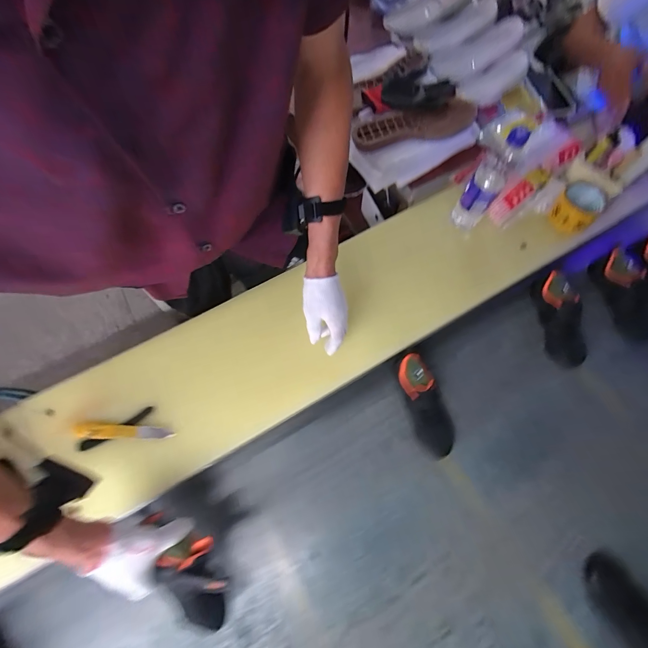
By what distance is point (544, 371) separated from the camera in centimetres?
63.2

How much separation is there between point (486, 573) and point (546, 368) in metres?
0.391

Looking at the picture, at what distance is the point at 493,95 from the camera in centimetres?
78.0

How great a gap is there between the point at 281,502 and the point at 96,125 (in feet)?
2.028

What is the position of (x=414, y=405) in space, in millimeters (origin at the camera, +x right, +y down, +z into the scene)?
(176, 158, 605)

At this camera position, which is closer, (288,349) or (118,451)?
(118,451)

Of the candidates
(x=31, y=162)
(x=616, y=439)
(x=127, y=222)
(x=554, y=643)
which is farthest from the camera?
(x=616, y=439)

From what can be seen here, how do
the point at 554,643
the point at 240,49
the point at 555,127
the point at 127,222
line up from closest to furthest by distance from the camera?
the point at 240,49, the point at 127,222, the point at 554,643, the point at 555,127

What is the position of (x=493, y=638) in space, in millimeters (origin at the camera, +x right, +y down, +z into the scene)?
(278, 514, 508)

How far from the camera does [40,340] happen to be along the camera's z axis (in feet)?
4.413

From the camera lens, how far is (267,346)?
74.5cm

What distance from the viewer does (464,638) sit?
0.510 meters

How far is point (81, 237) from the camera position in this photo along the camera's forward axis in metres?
0.270

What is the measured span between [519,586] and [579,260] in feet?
2.279

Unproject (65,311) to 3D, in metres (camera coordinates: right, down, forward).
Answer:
(-1.154, -0.057, 1.389)

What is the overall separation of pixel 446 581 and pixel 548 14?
8.011ft

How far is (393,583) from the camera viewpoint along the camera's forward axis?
0.529 meters

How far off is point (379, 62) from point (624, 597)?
4.211ft

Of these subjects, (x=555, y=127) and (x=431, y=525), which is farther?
(x=555, y=127)

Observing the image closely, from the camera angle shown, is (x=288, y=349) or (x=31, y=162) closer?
(x=31, y=162)

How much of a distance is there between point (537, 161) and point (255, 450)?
35.70 inches

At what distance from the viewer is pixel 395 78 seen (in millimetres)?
762

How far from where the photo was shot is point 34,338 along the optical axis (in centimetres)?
134.1
